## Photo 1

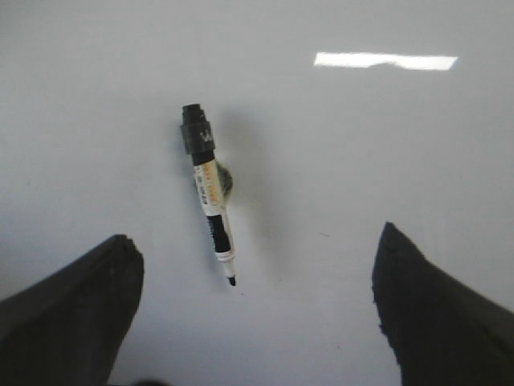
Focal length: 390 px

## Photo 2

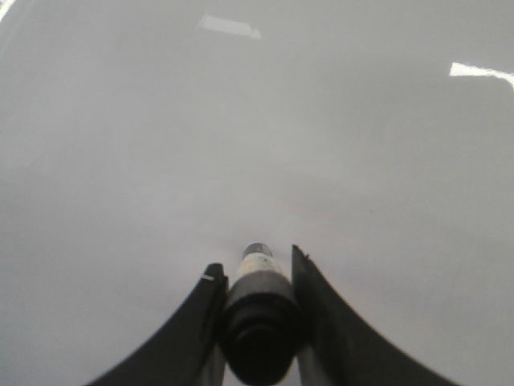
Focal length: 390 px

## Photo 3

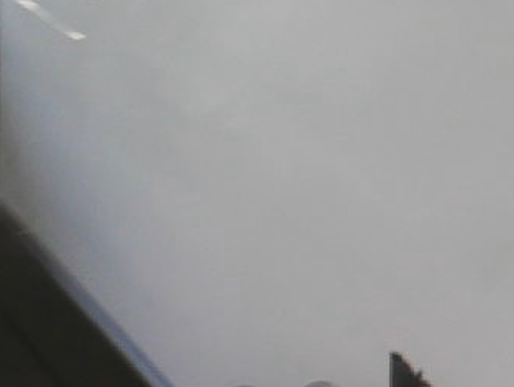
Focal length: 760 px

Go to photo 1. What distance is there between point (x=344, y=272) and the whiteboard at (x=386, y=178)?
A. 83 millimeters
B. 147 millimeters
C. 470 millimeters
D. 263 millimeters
A
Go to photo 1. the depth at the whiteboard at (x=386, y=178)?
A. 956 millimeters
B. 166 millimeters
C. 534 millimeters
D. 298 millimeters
D
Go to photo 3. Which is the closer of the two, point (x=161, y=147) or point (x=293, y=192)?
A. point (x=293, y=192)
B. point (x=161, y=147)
A
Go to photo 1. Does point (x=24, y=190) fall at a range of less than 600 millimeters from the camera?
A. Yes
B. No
A
